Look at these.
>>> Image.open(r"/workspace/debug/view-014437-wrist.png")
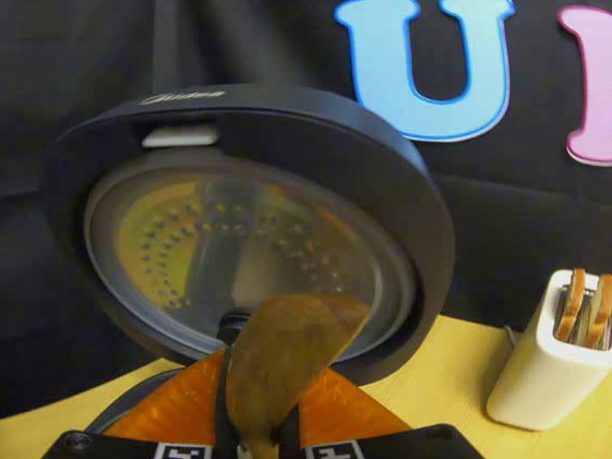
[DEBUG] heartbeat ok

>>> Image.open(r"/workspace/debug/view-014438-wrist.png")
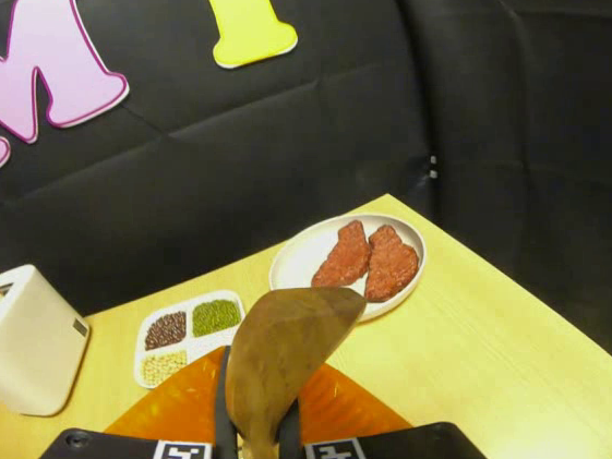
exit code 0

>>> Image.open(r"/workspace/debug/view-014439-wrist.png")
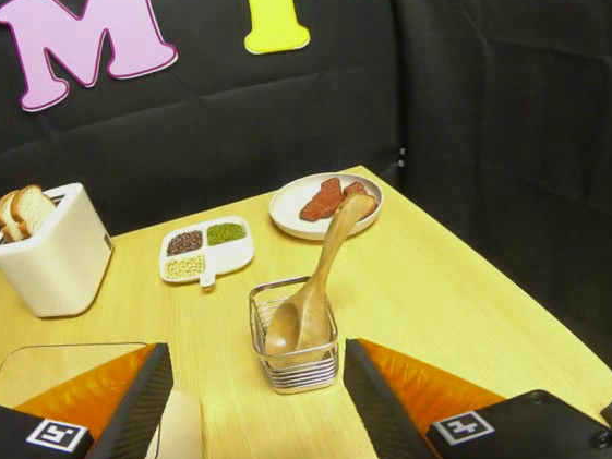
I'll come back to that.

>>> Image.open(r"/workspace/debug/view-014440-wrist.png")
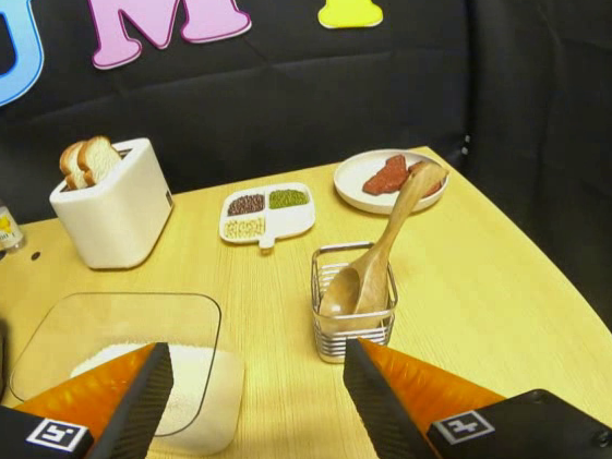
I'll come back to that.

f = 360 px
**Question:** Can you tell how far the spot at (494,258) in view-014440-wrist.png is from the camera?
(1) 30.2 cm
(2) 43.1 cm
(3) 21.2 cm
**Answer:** 2

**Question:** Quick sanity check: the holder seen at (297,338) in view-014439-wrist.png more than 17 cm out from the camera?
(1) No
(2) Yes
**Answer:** 2

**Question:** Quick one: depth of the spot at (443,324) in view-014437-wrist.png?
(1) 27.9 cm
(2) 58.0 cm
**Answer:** 2

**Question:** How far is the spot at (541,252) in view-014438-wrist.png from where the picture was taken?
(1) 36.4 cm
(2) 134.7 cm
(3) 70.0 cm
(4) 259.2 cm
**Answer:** 3

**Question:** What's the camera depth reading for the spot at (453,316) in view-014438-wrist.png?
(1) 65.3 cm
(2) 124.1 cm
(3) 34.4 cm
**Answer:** 3

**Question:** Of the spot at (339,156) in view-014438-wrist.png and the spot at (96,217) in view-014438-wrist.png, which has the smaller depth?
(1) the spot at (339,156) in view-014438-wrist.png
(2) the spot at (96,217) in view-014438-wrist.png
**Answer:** 2

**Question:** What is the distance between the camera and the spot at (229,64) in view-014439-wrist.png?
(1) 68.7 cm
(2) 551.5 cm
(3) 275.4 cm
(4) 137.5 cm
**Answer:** 1

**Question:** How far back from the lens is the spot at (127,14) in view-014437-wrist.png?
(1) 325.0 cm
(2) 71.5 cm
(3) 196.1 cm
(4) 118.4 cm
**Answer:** 2

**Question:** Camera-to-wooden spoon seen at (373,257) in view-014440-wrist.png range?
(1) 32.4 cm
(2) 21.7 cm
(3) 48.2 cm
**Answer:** 1

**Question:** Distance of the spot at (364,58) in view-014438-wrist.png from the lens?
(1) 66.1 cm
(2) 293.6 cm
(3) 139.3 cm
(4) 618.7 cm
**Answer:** 1

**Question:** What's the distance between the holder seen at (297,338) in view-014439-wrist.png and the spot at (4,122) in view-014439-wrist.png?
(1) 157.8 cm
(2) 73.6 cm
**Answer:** 2

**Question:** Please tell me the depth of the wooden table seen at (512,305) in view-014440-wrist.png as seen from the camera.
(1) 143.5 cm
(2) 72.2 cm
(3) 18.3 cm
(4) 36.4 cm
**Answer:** 4

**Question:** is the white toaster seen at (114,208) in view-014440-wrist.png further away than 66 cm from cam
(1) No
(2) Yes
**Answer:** 1

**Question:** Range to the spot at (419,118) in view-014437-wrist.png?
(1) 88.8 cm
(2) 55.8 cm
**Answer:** 2

